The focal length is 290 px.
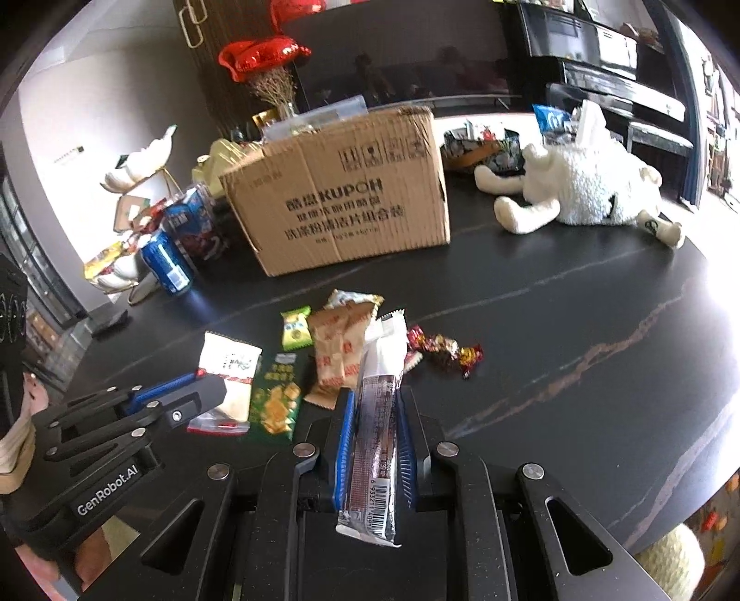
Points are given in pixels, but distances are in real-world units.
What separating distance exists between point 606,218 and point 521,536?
0.402m

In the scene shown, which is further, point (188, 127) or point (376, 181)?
point (188, 127)

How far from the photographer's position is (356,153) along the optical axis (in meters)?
0.231

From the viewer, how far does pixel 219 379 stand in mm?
141

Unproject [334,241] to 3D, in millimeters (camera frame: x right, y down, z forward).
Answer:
(-45, -85, 307)

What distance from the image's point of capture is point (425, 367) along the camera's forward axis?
21.9cm

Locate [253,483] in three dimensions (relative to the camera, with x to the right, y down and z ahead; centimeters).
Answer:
(-3.5, 4.8, 6.7)

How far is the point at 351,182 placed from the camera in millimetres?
255

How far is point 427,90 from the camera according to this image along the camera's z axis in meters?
1.196

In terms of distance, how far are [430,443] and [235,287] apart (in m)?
0.367

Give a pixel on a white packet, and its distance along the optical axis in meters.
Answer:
(230, 376), 0.155 meters

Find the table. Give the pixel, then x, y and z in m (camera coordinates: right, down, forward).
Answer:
[578,323], at (0.181, 0.005, 0.206)

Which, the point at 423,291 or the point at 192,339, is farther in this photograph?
the point at 192,339

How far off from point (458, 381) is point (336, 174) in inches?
8.44

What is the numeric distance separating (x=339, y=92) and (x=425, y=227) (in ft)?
4.916

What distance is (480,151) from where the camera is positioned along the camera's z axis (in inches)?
15.36

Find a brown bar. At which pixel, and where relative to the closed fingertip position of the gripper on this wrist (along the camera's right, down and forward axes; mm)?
[376, 430], offset (0, 8, -24)

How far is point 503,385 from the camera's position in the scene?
0.627ft

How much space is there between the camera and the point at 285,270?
1.112ft

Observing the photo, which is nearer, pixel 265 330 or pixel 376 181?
pixel 376 181
